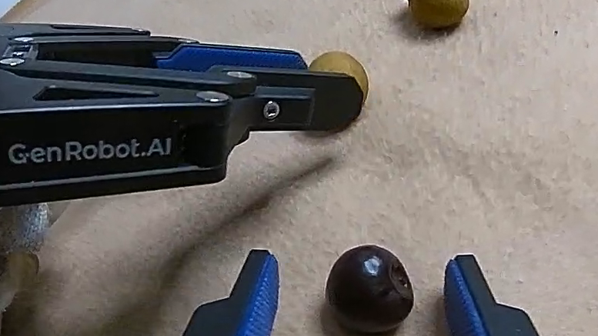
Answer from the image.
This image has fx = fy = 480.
### From this photo, how wide is the dark plum at (369, 288)? Give it in metres.
0.023

